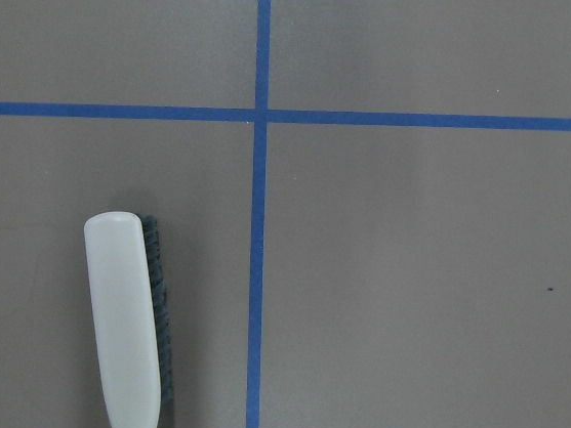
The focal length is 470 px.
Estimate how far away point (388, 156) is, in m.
0.372
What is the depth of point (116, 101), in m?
0.368
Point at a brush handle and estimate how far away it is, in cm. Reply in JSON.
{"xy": [120, 292], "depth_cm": 31.5}
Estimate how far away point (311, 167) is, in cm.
37.0
